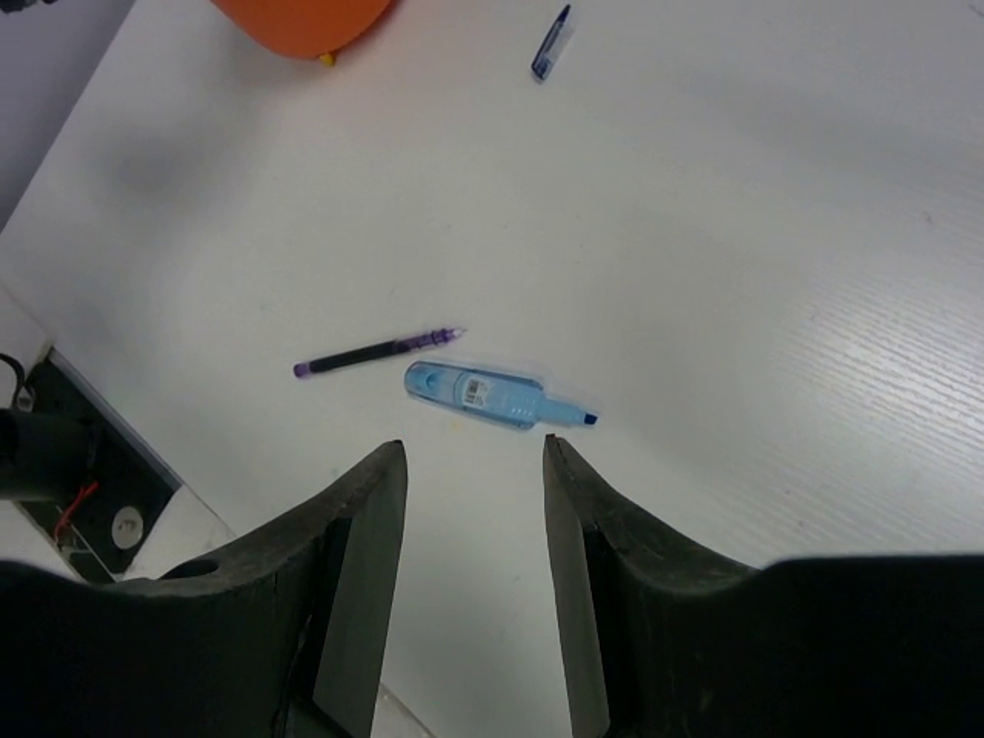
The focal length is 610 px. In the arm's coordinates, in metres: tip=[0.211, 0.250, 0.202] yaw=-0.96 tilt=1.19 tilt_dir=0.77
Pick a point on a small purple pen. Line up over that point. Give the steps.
Small purple pen: pixel (438, 337)
Where the gripper would land: (618, 503)
Offset right in the image ≈ -0.097 m
Offset up in the image ≈ 0.098 m
Image right, in the arm's axes = (cos(yaw), sin(yaw)) = (cos(-0.96), sin(-0.96)) = (0.574, -0.819)
Image up, in the arm's axes = (-sin(yaw), cos(yaw)) = (0.819, 0.574)
Move = offset right * image right + offset up * image up = -0.097 * (0.574, -0.819) + 0.098 * (0.819, 0.574) = (0.025, 0.136) m
New position = tip + move = (0.211, 0.250) + (0.025, 0.136) = (0.236, 0.386) m
Distance to move = sqrt(0.025^2 + 0.136^2) = 0.138 m
Already lined up (within 0.02 m)? 0.138 >= 0.02, so no
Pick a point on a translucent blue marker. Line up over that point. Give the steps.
Translucent blue marker: pixel (503, 398)
Where the gripper would land: (618, 503)
Offset right in the image ≈ -0.056 m
Offset up in the image ≈ 0.056 m
Image right, in the arm's axes = (cos(yaw), sin(yaw)) = (cos(-0.96), sin(-0.96)) = (0.574, -0.819)
Image up, in the arm's axes = (-sin(yaw), cos(yaw)) = (0.819, 0.574)
Move = offset right * image right + offset up * image up = -0.056 * (0.574, -0.819) + 0.056 * (0.819, 0.574) = (0.014, 0.078) m
New position = tip + move = (0.211, 0.250) + (0.014, 0.078) = (0.225, 0.328) m
Distance to move = sqrt(0.014^2 + 0.078^2) = 0.079 m
Already lined up (within 0.02 m)? 0.079 >= 0.02, so no
